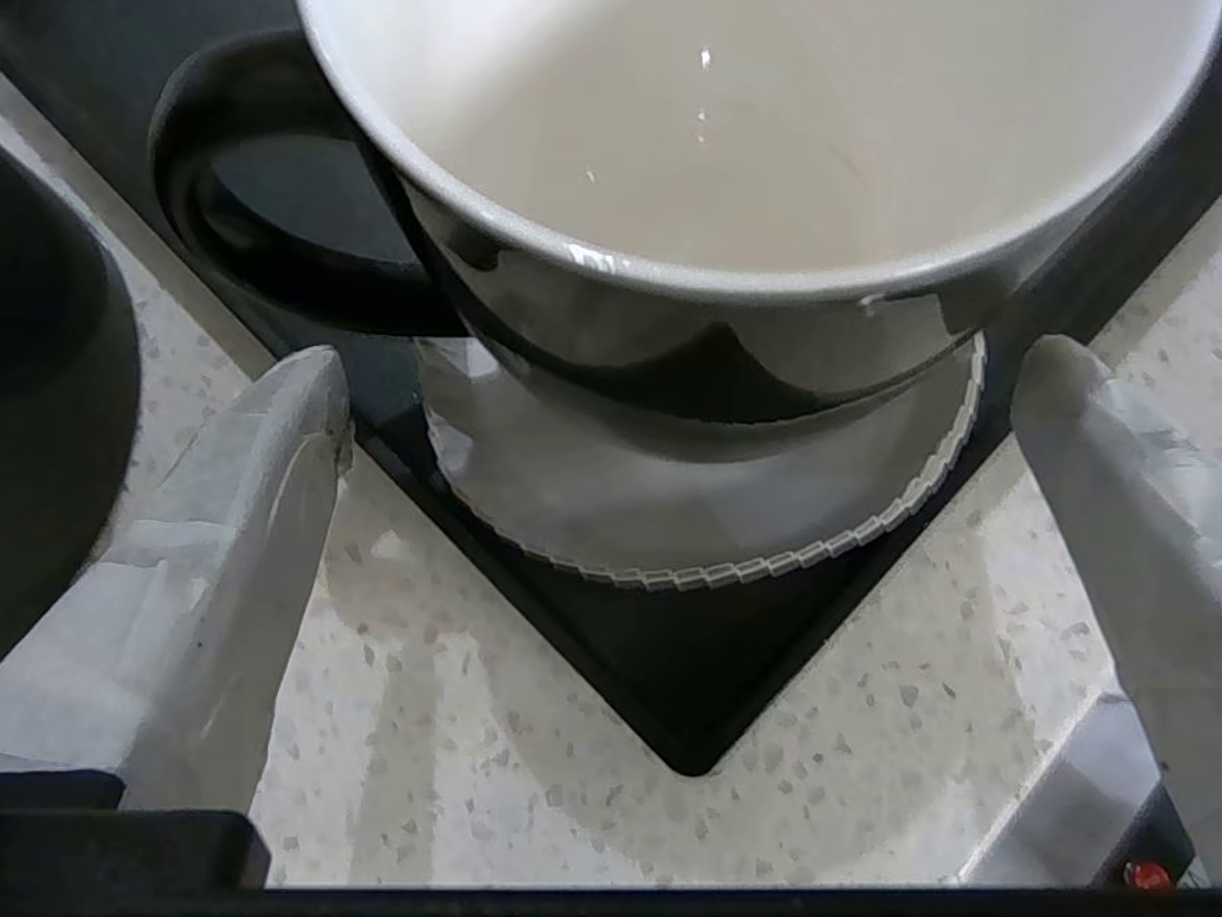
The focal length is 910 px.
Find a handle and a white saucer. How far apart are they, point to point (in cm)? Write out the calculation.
Handle: pixel (245, 92), depth ≈ 10.4 cm
White saucer: pixel (646, 518), depth ≈ 16.5 cm
Difference in the image plane ≈ 7.4 cm
Depth difference = 16.5 - 10.4 = 6.1 cm
Total distance = √(difference in the image plane² + depth difference²) = √(7.4² + 6.1²) = 9.6 cm
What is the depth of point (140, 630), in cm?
8.6
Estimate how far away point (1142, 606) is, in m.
0.100
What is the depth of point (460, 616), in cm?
17.4
